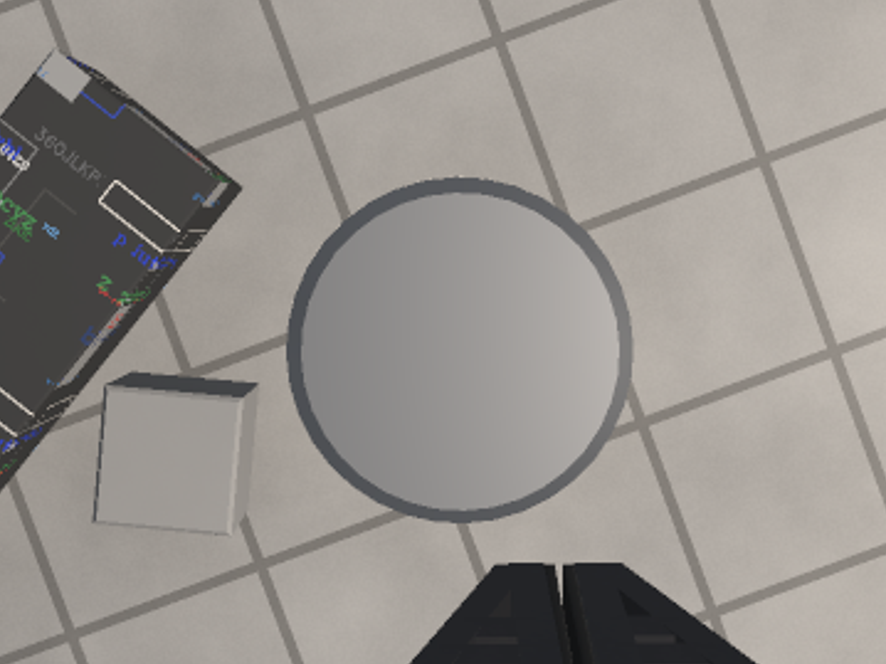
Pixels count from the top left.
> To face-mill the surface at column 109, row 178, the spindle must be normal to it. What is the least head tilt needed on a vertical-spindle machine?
0°.
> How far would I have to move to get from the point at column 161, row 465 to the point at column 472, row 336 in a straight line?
3 in.
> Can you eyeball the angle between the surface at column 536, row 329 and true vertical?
90°.
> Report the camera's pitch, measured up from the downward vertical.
4°.
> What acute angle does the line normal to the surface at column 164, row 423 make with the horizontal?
90°.
